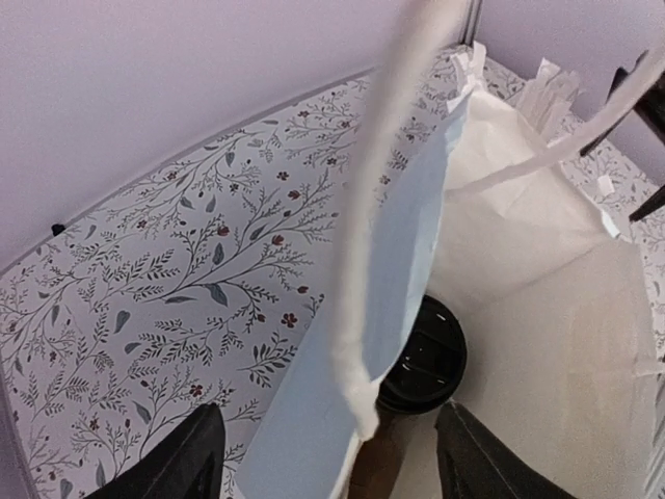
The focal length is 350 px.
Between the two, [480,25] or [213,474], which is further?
[480,25]

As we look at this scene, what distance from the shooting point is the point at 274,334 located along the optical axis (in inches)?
14.54

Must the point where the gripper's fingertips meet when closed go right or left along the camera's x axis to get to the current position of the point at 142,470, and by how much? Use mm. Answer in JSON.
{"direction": "left", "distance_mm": 39}

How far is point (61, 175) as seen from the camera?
417 mm

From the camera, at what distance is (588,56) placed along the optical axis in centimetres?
53.4

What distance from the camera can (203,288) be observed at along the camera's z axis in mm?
399

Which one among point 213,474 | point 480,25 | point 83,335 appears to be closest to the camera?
point 213,474

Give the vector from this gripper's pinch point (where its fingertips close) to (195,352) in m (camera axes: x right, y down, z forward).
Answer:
(-0.147, 0.067, 0.263)

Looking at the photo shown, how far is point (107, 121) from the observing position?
41.7 cm

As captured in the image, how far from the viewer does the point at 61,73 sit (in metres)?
0.325

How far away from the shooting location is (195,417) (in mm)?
81

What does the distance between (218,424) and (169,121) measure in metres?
0.514

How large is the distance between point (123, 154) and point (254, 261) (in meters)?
0.283

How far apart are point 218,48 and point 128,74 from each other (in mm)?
139

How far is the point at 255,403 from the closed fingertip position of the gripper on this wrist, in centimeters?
27.1

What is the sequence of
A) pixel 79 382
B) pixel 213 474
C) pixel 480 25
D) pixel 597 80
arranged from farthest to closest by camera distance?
pixel 480 25
pixel 597 80
pixel 79 382
pixel 213 474

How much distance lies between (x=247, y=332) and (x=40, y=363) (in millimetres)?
296

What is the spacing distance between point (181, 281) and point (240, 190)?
0.151 m

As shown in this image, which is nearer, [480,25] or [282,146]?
[282,146]

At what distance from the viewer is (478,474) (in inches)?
2.51

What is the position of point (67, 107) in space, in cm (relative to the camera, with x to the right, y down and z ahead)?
(-35.2, -18.4, 36.1)

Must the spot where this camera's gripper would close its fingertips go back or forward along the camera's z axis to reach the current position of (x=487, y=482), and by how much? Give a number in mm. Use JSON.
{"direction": "back", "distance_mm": 35}

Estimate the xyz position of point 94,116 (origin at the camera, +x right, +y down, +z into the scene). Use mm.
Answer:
(-329, -178, 398)

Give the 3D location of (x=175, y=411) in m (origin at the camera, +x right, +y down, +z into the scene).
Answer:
(-0.163, 0.175, 0.321)

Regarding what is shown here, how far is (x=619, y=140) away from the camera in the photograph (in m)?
0.559

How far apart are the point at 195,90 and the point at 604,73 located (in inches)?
30.94

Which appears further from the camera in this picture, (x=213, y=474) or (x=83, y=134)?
(x=83, y=134)
